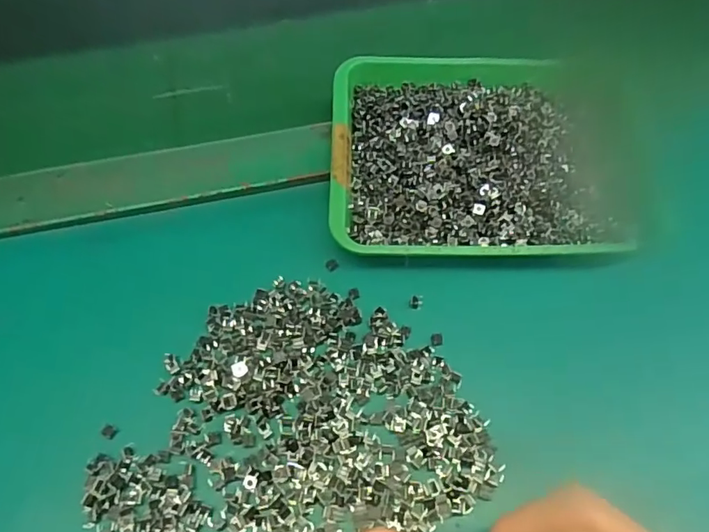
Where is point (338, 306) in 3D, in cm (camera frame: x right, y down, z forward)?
(-1.0, 2.5, 32.5)

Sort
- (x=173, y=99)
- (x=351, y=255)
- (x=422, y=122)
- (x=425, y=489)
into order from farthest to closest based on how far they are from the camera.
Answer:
(x=173, y=99) > (x=422, y=122) > (x=351, y=255) > (x=425, y=489)

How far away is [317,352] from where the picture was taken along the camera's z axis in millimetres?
309

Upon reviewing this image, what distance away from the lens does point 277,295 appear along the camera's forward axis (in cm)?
32.8

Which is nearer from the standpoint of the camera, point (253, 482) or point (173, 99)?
point (253, 482)

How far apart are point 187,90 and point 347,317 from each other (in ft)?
0.826

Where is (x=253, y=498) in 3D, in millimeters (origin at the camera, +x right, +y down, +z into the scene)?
(-51, 117, 267)

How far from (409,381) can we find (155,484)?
0.143m

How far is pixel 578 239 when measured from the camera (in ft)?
1.112

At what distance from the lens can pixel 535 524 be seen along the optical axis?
186 millimetres

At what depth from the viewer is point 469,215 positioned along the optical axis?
34.4 cm

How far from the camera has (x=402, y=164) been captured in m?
0.356

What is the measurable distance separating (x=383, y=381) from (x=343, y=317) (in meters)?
0.045

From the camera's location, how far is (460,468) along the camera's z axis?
0.896 feet

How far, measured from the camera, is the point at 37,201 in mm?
373

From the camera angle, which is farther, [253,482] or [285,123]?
[285,123]

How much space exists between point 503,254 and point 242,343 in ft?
0.545

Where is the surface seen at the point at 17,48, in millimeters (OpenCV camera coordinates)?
(-316, -204, 499)

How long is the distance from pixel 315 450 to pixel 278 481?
0.078ft

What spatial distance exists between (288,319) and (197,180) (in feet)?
0.423

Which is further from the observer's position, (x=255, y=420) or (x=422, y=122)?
(x=422, y=122)

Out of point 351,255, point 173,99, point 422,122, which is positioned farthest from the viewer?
point 173,99

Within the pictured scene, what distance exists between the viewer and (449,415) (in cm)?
28.8
